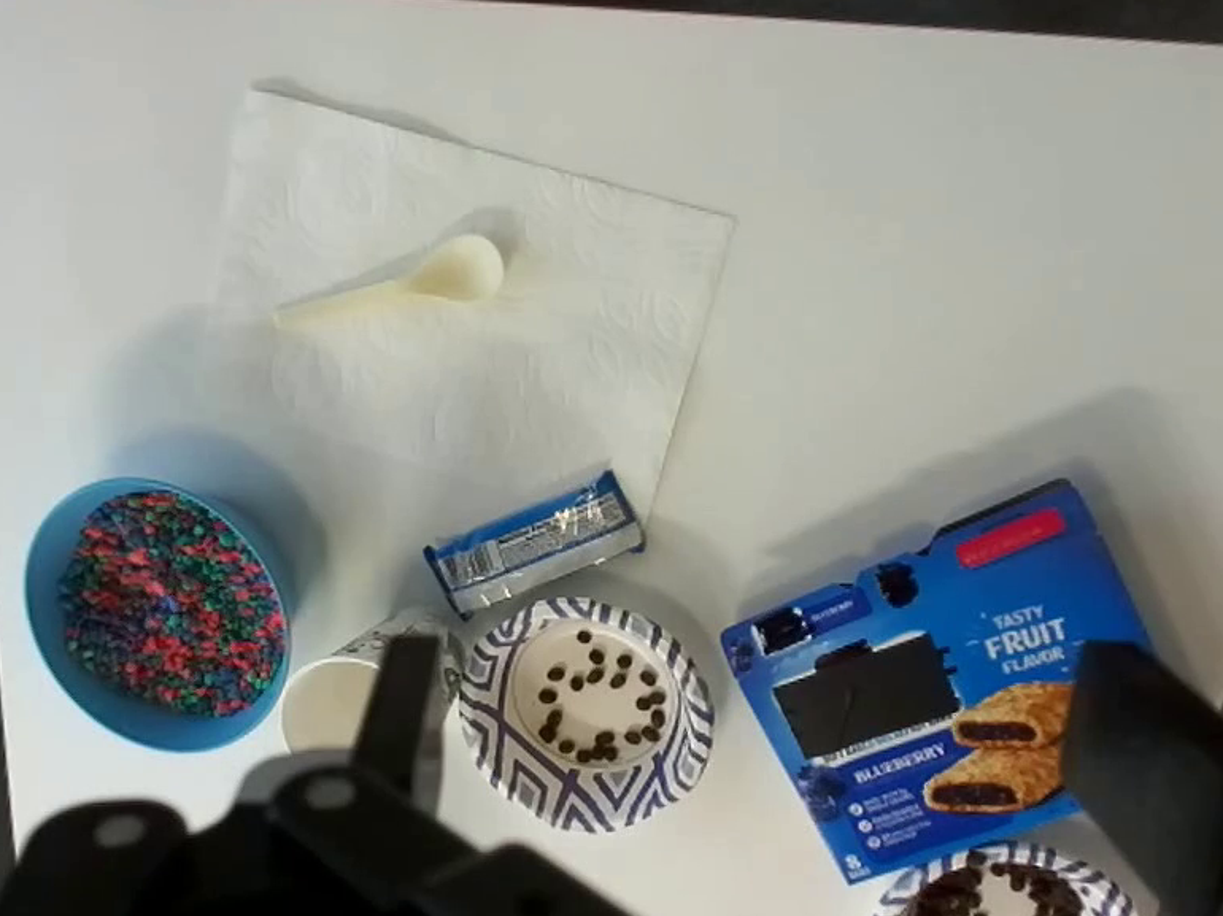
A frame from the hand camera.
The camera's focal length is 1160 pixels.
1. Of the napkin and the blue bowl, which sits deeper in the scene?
the blue bowl
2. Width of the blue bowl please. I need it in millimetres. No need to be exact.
about 163 mm
